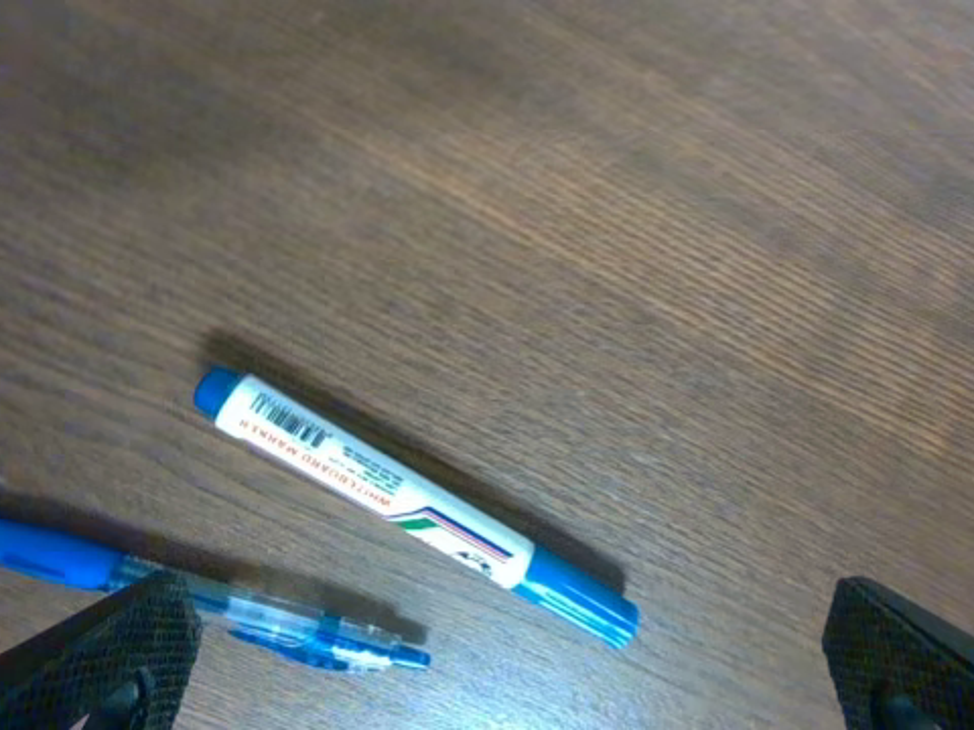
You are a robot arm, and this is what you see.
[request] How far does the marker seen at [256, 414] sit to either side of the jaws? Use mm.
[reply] It's 68 mm left.
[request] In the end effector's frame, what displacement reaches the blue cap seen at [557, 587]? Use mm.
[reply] The hand-frame displacement from the fingertips to the blue cap seen at [557, 587] is 12 mm right, 65 mm down and 73 mm forward.
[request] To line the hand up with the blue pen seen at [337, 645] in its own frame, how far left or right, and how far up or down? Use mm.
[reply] Move the gripper 49 mm left and 77 mm down.
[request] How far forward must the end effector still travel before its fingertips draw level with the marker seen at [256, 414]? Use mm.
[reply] Estimated 79 mm.
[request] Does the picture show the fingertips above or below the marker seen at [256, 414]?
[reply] The fingertips appear below the marker seen at [256, 414] in the picture.
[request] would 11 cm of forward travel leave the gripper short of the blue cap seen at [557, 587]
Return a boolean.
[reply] False
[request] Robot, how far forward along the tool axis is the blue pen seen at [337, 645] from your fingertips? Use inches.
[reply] About 2.4 in.
